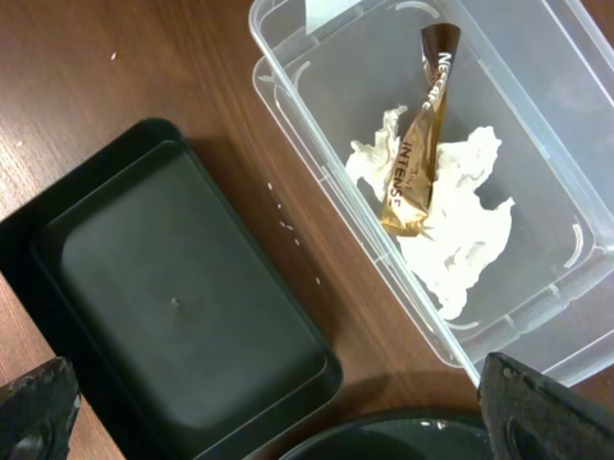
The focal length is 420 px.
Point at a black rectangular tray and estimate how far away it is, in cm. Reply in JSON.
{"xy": [157, 299], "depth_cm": 37.0}
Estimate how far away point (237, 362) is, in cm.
36.6
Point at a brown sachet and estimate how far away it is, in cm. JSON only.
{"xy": [404, 211], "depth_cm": 33.3}
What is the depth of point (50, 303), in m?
0.366
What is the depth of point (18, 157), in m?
0.378
